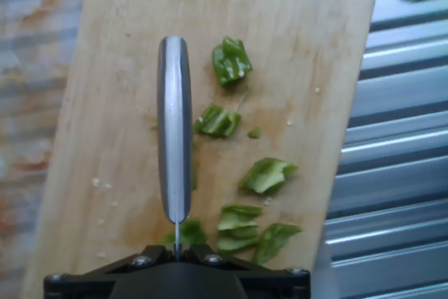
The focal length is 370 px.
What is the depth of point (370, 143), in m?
0.336
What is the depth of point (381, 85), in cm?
33.4
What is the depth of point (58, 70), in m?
0.326
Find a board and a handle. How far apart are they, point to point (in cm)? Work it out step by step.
Board: pixel (303, 36), depth ≈ 31.1 cm
Handle: pixel (174, 96), depth ≈ 15.6 cm
Gap in the image plane ≈ 12.3 cm
Depth gap = 31.1 − 15.6 = 15.5 cm
Total distance = √(gap in the image plane² + depth gap²) = √(12.3² + 15.5²) = 19.8 cm
